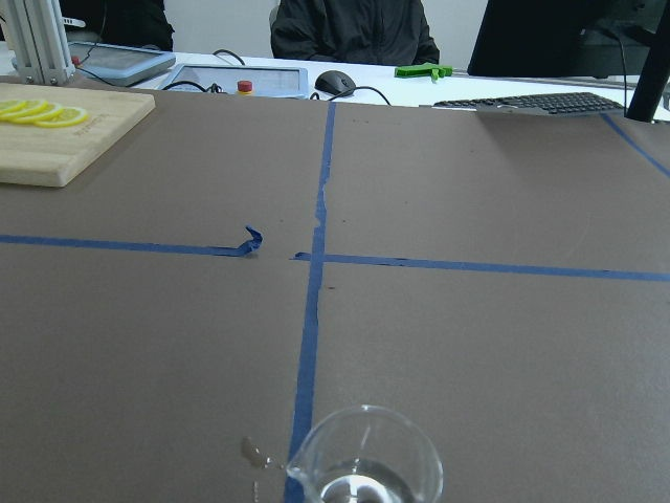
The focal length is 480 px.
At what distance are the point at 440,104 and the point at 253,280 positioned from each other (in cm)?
80.3

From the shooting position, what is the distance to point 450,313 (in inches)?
13.12

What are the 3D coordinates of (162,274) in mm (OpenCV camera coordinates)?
(-125, 17, 349)

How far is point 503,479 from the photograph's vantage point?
0.234 metres

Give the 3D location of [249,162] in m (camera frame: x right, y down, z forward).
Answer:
(-0.093, -0.093, 0.518)

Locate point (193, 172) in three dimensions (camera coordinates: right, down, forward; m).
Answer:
(-0.145, -0.078, 0.490)

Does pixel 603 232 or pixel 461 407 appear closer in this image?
pixel 461 407

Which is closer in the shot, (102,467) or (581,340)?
(102,467)

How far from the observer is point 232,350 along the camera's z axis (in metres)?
0.292

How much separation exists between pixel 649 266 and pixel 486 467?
0.264 m

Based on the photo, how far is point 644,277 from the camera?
387mm

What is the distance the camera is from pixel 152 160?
504 mm

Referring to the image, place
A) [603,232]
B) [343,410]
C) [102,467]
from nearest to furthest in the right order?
1. [102,467]
2. [343,410]
3. [603,232]

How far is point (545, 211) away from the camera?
0.471m

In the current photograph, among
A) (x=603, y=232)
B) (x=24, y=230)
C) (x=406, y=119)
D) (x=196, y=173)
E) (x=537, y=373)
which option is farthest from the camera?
(x=406, y=119)

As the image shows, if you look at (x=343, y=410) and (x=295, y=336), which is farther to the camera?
(x=295, y=336)

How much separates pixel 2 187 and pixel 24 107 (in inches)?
5.52

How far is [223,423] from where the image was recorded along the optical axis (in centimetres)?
24.9

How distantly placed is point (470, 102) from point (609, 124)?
1.226 ft

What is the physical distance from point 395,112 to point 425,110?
0.050 m

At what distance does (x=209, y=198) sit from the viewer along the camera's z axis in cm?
44.7

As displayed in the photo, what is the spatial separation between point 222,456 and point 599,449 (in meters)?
0.193

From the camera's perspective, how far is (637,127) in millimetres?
701
